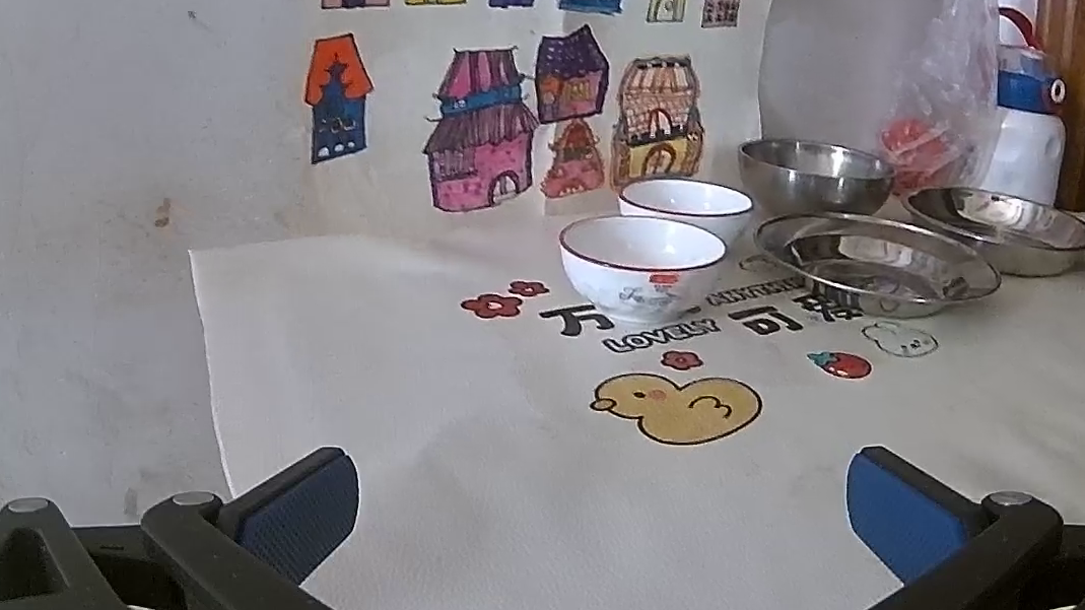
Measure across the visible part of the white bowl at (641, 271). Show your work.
Actual size ≈ 7.8 cm
Edges: (565, 268), (719, 272)
Size in pixels = √((719 − 565)² + (272 − 268)²) = 154 px
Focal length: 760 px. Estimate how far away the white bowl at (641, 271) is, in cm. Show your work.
Distance from the camera = focal length × actual size ÷ size in pixels = 760 × 7.8 ÷ 154 = 38.5 cm
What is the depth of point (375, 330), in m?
0.37
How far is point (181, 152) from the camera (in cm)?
41.6
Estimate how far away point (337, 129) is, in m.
0.46
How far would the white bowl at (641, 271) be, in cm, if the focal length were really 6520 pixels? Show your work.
Distance from the camera = focal length × actual size ÷ size in pixels = 6520 × 7.8 ÷ 154 = 330.2 cm
